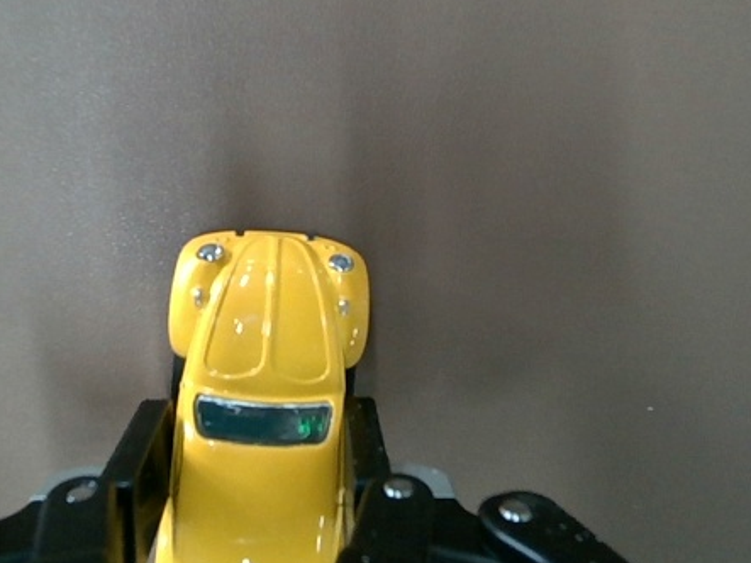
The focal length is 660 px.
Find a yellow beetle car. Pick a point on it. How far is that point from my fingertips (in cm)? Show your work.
Where the fingertips would meet: at (255, 433), depth ≈ 16.4 cm
Yellow beetle car: at (263, 423), depth ≈ 13.6 cm
Forward = object depth - fingertip depth = 13.6 - 16.4 = -2.8 cm
Right of the fingertips ≈ 0.3 cm
Down from the fingertips ≈ -1.3 cm
Distance = √(forward² + right² + down²) = √((-2.8)² + 0.3² + (-1.3)²) = 3.1 cm
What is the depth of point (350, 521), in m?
0.128
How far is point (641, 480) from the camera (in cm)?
17.2
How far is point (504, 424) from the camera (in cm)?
16.9
